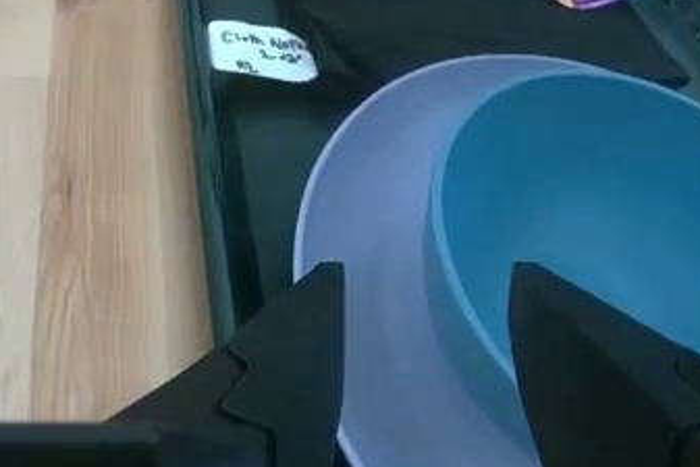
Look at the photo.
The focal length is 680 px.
The gripper needs to line up with the white label at pixel <262, 50>; what side-to-side move does that take? Tell me briefly.

Probably 0.058 m to the left.

Estimate how much forward motion is left before the fingertips draw even with the white label at pixel <262, 50>. Tell me briefly.

About 0.220 m.

